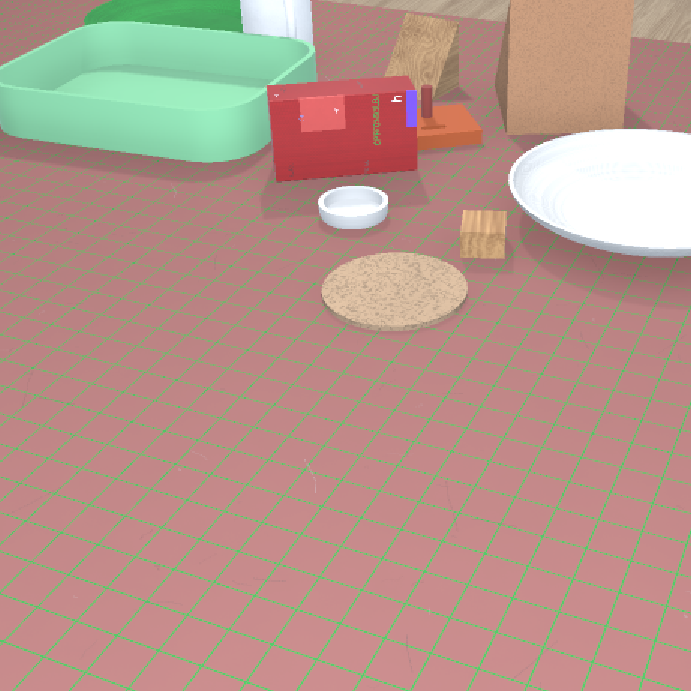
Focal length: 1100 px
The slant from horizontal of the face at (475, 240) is 88°.
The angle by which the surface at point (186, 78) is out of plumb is 89°.
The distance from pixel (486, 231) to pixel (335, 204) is 14.8 cm.
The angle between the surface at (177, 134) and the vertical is 0°.
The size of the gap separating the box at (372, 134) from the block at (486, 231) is 12.8 cm.
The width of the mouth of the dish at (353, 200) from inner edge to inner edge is 4.8 cm.
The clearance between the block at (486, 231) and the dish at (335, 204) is 6.7 cm.
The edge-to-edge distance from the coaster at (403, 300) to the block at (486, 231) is 1.8 cm.
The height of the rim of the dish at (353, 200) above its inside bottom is 0.9 cm.
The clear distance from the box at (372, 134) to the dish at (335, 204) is 4.7 cm.
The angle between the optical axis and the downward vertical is 57°.
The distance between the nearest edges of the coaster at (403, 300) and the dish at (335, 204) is 4.9 cm.
